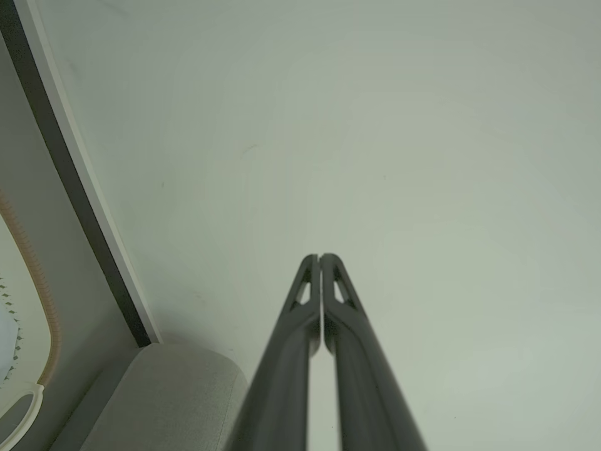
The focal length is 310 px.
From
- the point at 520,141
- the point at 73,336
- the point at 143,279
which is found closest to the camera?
the point at 520,141

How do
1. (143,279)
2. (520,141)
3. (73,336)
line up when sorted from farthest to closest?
(143,279) → (73,336) → (520,141)

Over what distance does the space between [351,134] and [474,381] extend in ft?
2.568

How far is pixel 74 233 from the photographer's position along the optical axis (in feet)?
2.073

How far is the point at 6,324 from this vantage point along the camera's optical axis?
409mm

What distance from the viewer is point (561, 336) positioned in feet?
2.362

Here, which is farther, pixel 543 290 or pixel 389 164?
pixel 543 290

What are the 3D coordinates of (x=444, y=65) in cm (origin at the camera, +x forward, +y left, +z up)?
(46.9, -22.2, 24.7)

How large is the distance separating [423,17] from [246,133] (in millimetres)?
321

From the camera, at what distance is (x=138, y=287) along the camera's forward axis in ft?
2.402

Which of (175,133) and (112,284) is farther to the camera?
(112,284)

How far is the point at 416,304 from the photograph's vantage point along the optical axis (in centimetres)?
70.2

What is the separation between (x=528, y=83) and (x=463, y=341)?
59.6 centimetres

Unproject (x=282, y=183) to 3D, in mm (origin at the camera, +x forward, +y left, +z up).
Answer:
(580, 34, 79)

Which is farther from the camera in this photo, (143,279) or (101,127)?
(143,279)

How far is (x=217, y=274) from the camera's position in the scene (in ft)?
2.293

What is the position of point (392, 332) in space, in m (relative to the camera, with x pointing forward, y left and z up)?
(0.753, -0.232, -0.272)

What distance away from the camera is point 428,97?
49.2 centimetres

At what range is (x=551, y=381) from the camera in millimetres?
800

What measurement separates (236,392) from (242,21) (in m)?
0.681

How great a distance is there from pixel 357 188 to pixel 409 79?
0.643ft

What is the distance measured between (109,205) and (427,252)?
2.161 ft

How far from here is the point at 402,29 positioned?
0.450 m
